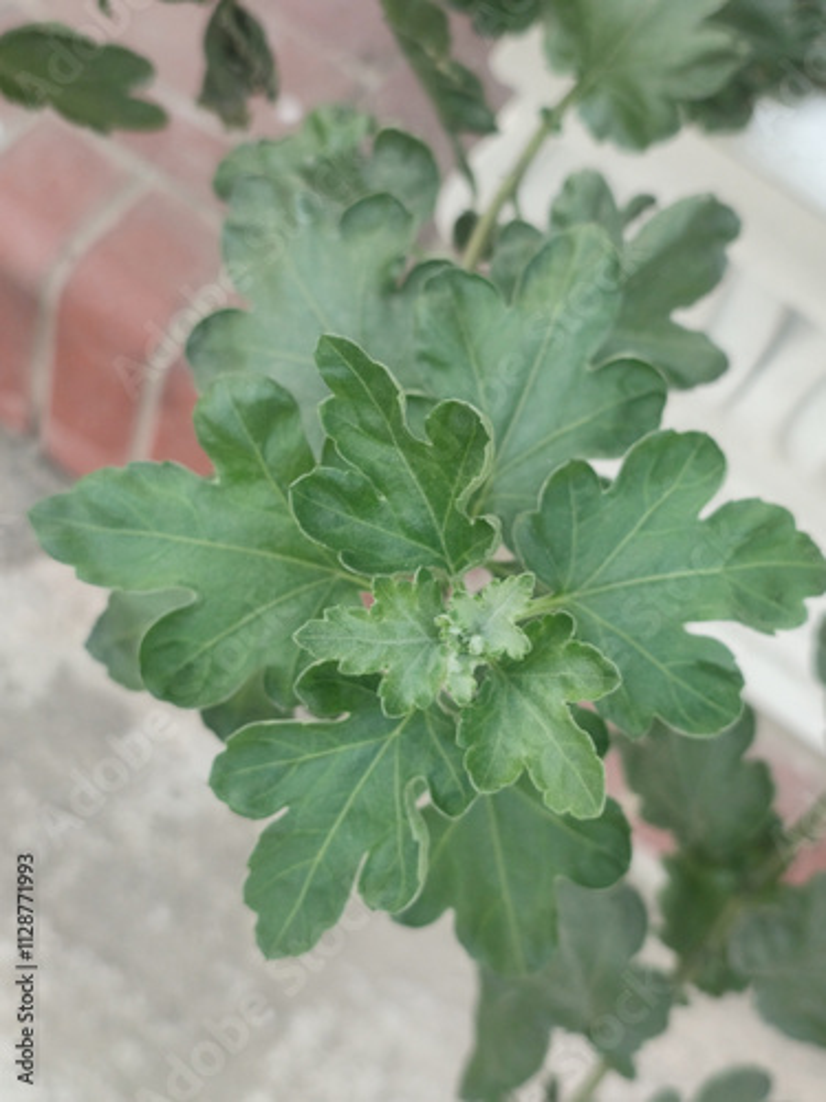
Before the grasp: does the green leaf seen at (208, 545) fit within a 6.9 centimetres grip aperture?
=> Yep.
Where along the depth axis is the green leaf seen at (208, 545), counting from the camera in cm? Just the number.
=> 35.7
